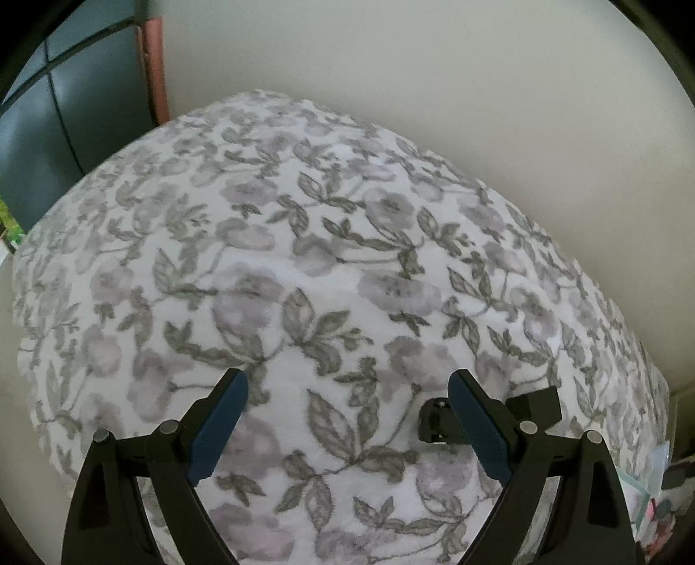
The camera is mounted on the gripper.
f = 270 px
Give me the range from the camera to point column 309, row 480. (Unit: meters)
0.155m

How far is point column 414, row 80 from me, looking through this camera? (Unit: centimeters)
33.4cm

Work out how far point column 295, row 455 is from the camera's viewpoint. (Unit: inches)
6.4in

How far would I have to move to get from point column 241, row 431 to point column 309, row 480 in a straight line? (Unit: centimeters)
6.1cm

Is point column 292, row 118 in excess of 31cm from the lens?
Yes

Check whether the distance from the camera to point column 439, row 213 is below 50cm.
Yes

